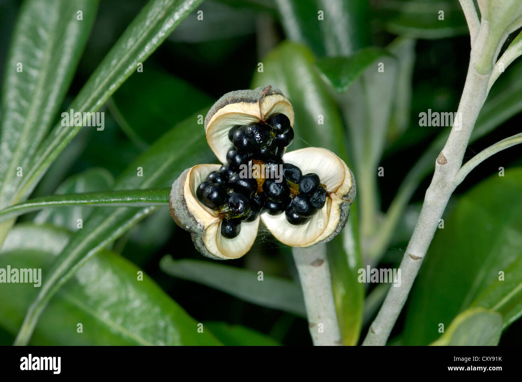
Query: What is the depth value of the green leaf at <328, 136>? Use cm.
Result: 13.9 centimetres.
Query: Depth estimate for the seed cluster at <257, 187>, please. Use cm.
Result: 10.9 centimetres.
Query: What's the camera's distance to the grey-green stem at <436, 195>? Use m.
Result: 0.104 metres.
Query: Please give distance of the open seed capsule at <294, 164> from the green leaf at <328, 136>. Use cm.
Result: 2.8 centimetres.
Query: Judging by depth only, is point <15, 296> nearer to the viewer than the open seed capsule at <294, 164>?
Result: Nope.
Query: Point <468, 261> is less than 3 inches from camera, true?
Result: Nope.
